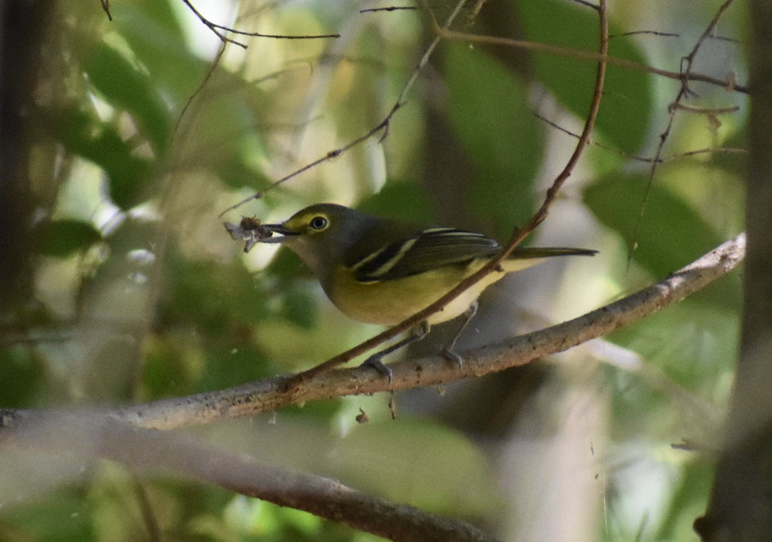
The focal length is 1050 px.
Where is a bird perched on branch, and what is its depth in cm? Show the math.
Position in the image: (395, 265)
Opposite edges: (228, 231), (593, 252)
Apparent size = sqrt((593 - 228)^2 + (252 - 231)^2) = 366 px
Real size ≈ 13.0 cm
Distance from the camera = focal length * real size / apparent size = 1050 * 13.0 / 366 = 37.3 cm
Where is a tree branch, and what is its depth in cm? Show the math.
Position in the image: (437, 364)
Opposite edges: (0, 418), (740, 261)
Apparent size = sqrt((740 - 0)^2 + (418 - 261)^2) = 756 px
Real size ≈ 23.2 cm
Distance from the camera = focal length * real size / apparent size = 1050 * 23.2 / 756 = 32.2 cm
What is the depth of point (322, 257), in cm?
39.0
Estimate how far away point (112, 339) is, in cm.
37.1
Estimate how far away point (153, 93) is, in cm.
36.6
